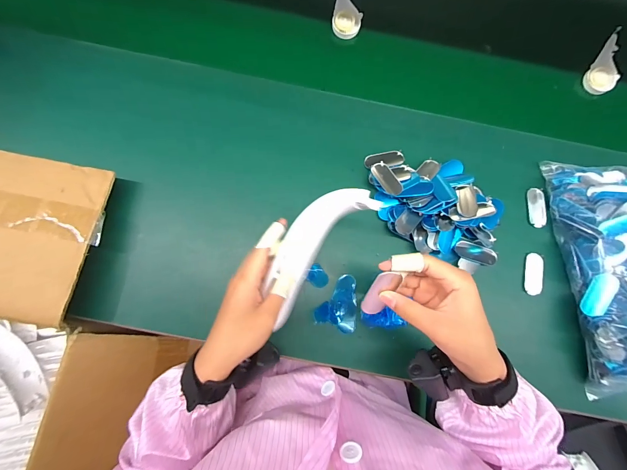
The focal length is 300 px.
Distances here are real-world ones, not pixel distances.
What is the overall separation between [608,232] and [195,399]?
0.524m

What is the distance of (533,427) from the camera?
294 mm

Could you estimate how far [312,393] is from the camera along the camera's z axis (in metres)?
0.363

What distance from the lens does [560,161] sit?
44.5 cm

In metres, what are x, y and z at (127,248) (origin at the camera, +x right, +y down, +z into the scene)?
(-0.249, 0.018, 0.399)

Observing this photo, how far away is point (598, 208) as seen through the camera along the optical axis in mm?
401

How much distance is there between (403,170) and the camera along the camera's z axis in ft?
1.401

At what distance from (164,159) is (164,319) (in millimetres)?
232

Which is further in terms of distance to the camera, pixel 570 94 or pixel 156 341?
pixel 570 94

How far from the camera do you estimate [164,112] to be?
43.3 centimetres

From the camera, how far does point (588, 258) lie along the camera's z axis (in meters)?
0.393

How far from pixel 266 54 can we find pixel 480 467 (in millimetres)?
628

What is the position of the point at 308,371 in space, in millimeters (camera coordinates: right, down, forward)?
(-7, 179, 390)

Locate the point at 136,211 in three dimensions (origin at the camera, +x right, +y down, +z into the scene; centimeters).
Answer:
(-24.4, -3.2, 41.1)

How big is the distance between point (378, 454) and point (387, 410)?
61 millimetres

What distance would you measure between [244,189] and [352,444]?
393 millimetres

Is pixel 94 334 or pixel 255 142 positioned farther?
pixel 255 142

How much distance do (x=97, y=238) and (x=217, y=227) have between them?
164 mm

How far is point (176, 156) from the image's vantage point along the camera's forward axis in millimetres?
445

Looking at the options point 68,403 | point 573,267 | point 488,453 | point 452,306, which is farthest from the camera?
point 573,267

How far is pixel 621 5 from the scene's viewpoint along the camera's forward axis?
54.89 inches

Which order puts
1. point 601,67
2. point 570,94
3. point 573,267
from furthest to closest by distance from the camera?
point 570,94, point 601,67, point 573,267
